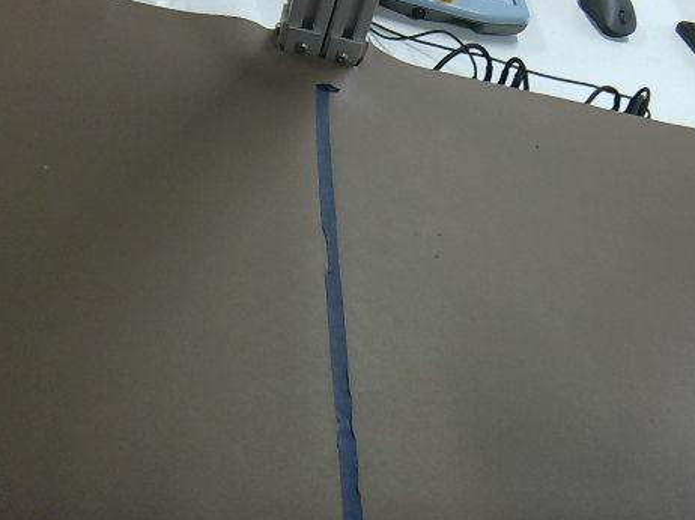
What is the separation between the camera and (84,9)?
1.704 ft

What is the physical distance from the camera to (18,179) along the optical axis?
410 mm

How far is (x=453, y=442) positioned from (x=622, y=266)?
220 millimetres

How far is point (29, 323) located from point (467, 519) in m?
0.24

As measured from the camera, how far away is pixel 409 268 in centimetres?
45.2

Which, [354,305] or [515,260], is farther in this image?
[515,260]

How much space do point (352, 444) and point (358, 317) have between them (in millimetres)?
81

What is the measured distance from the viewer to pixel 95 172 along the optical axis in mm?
429

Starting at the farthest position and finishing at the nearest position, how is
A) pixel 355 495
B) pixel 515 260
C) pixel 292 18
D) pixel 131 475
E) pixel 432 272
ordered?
1. pixel 292 18
2. pixel 515 260
3. pixel 432 272
4. pixel 355 495
5. pixel 131 475

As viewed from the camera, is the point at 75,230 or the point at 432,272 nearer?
the point at 75,230

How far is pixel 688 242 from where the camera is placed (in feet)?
1.82

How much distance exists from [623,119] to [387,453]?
0.44 meters

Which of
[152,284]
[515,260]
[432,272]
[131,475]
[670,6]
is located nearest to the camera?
[131,475]

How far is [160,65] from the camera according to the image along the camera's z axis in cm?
50.6

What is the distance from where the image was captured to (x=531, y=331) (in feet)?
1.47

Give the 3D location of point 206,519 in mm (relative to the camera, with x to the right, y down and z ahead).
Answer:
(-63, 118, 322)

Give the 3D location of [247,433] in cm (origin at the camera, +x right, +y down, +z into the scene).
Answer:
(-5.0, 8.7, 35.2)

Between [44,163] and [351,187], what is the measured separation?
0.19 meters

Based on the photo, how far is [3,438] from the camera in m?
0.32

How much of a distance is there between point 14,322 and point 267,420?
0.13m

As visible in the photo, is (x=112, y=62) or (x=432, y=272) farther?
(x=112, y=62)

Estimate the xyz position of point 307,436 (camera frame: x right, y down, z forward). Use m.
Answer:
(-0.020, 0.090, 0.360)

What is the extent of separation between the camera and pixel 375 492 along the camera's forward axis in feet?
1.15
